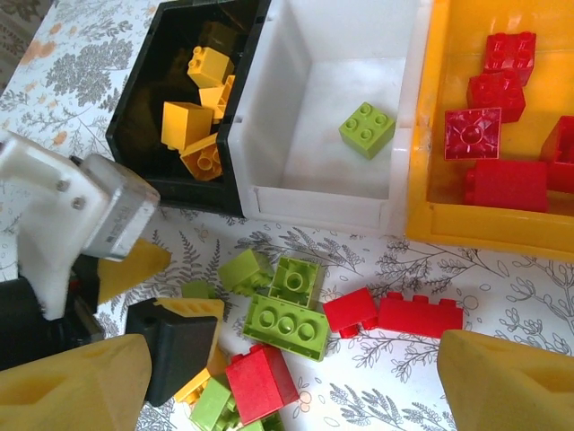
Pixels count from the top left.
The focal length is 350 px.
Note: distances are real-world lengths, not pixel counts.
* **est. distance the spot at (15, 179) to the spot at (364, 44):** 11 inches
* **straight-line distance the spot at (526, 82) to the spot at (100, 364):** 12 inches
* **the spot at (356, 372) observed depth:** 9 inches
